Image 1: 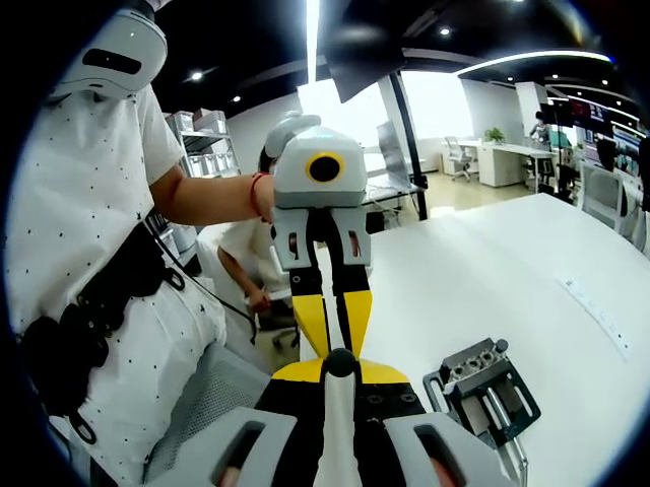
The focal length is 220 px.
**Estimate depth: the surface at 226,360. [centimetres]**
Looks like 23.5 cm.

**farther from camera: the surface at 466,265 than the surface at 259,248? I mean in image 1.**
no

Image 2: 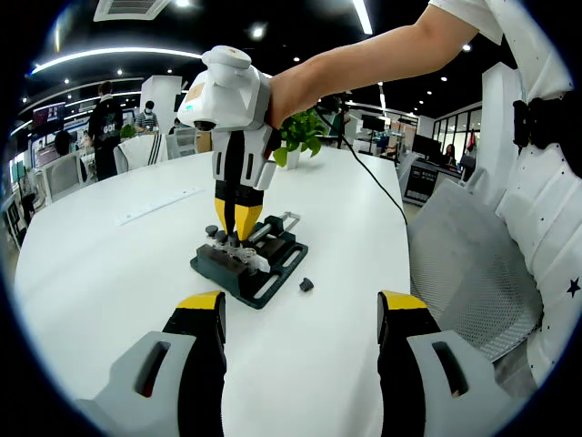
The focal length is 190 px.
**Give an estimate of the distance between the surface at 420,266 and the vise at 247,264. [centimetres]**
Somewhere around 30.9 cm.

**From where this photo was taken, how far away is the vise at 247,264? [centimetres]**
Somewhere near 22.5 cm.

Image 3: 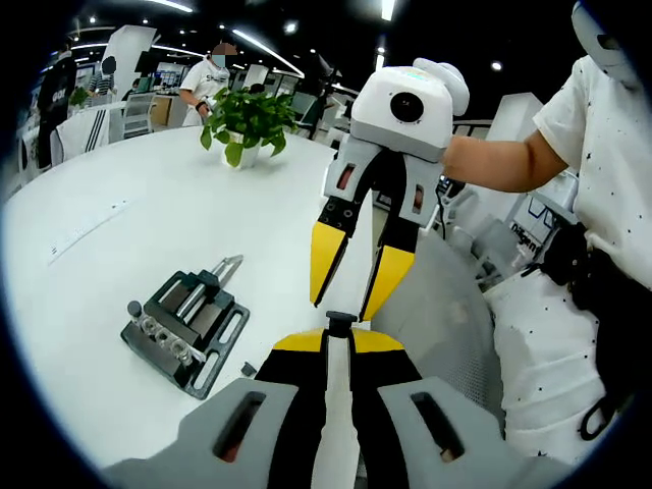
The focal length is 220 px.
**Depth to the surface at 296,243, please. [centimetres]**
About 46.4 cm from the camera.

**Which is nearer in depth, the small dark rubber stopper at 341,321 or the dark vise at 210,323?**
The small dark rubber stopper, by the look of it.

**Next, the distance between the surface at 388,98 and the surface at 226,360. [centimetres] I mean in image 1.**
About 486.5 cm.

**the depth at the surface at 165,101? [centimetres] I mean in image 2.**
Close to 368.5 cm.

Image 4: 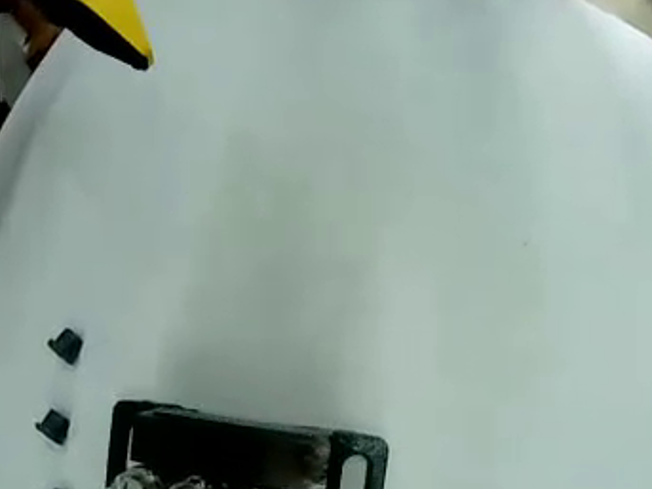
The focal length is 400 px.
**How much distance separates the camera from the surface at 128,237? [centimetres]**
It's 21.3 cm away.

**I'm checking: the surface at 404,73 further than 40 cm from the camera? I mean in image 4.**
no

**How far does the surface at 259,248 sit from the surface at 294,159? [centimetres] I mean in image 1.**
Straight line: 76.8 cm.

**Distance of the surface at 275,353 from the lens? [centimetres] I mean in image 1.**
The surface at 275,353 sits about 117.1 cm away.

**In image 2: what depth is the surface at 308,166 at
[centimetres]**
Its depth is about 96.8 cm.

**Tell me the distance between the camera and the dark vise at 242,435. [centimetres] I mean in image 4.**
It's about 13.6 cm away.

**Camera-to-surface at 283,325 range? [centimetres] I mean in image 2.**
Around 19.3 cm.

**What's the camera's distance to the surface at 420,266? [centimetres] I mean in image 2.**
Its depth is about 30.5 cm.

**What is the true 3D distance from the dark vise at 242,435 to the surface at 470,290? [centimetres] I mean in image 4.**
About 14.0 cm apart.

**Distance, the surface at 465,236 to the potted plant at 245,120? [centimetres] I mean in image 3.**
I get 223.0 cm.

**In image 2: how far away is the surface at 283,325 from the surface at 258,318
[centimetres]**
They're about 3.0 cm apart.

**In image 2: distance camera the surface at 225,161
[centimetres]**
Approximately 20.7 cm.

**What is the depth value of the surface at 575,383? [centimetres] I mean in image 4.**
I'd estimate 19.0 cm.

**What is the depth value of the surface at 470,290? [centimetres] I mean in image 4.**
It's about 20.8 cm away.

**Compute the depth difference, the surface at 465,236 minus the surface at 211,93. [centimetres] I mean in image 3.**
By about 91.3 cm.

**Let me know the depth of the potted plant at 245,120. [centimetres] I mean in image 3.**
Estimated at 57.2 cm.

